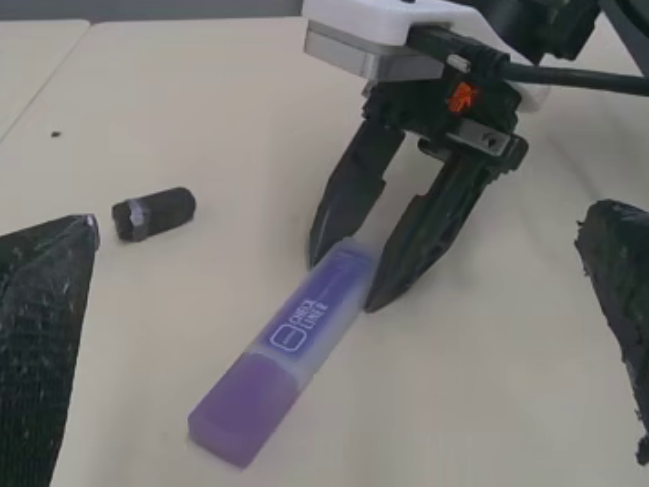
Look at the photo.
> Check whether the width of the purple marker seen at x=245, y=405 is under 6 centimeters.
Yes
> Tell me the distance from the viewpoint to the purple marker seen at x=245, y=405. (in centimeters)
26
